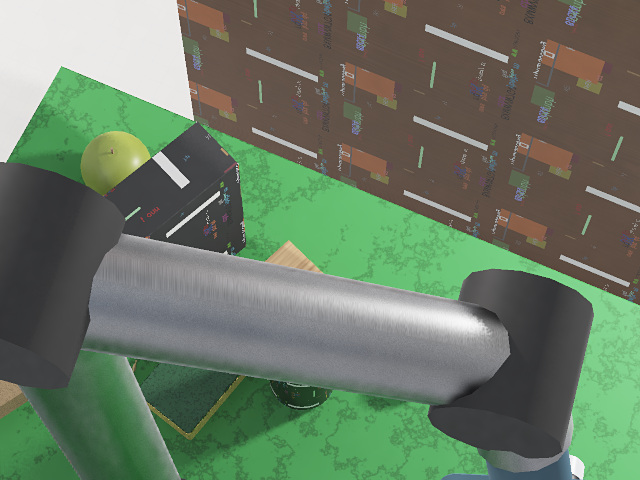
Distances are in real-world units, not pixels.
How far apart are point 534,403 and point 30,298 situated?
13.21 inches

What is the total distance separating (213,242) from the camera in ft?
5.39

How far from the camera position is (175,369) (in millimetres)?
1642

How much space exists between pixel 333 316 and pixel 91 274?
0.16 meters

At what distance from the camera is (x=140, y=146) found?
1.71 meters

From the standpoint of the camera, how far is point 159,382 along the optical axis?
1.64m

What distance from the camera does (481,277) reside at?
1.07 m

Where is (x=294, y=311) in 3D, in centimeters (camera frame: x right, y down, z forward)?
(-1.5, 4.1, 96.1)

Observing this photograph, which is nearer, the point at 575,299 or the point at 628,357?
the point at 575,299

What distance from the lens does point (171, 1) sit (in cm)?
264.1

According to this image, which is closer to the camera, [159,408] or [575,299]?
[575,299]

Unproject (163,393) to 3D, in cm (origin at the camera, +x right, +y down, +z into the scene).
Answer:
(-15.3, 15.0, 163.2)

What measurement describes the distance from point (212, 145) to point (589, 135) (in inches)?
24.28

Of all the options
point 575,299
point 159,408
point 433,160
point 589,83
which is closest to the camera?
point 575,299

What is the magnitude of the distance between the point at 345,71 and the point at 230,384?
60.8 centimetres

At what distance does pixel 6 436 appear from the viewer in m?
1.65

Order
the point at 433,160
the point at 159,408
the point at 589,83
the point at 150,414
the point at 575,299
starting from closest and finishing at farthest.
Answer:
the point at 575,299 → the point at 150,414 → the point at 159,408 → the point at 589,83 → the point at 433,160

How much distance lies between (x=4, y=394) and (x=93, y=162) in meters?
0.25

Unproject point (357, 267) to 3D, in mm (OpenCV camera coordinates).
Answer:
(39, 28, 1716)

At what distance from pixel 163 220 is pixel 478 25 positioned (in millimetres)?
533

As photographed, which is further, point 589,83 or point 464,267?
point 589,83

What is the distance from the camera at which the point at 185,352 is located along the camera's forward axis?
0.94 meters

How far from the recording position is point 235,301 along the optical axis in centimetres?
94.1
